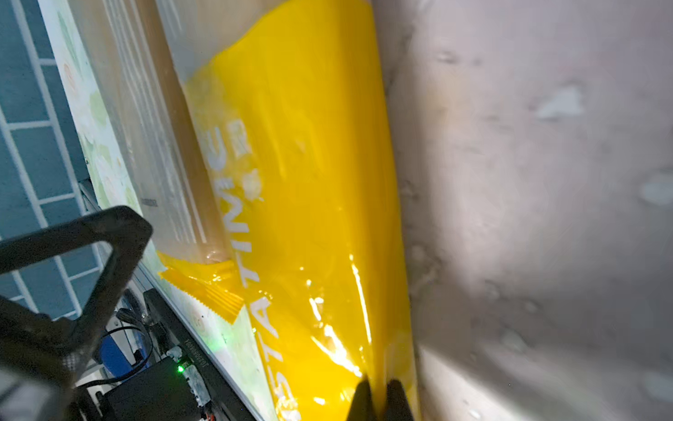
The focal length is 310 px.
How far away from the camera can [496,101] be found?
66mm

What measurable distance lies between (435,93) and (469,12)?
0.017 metres

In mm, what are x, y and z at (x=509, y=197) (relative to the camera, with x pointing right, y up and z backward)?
(41, 3, -68)

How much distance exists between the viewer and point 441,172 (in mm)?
79

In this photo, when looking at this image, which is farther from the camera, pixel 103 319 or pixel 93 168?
pixel 93 168

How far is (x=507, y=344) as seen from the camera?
0.258ft

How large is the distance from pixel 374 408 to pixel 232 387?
0.224 metres

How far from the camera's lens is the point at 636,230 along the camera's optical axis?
0.174ft

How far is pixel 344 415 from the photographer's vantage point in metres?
0.097

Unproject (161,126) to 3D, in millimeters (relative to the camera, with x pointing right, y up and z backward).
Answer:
(-75, 34, -147)

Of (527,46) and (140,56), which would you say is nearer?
(527,46)

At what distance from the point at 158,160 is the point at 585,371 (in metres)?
0.180

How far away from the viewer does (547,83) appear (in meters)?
0.058

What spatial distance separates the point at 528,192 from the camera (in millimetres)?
65

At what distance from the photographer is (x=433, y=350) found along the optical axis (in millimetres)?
98

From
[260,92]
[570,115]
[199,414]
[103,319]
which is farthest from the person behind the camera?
[199,414]

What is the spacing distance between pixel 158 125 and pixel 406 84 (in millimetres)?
117

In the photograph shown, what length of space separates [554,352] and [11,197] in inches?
21.76

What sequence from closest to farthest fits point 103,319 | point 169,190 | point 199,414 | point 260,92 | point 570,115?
1. point 570,115
2. point 260,92
3. point 103,319
4. point 169,190
5. point 199,414

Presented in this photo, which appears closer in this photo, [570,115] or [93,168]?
[570,115]

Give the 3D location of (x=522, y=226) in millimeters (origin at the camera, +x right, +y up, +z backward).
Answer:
(44, -4, -68)

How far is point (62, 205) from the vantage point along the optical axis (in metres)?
0.456

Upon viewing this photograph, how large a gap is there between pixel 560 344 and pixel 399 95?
7.2 cm
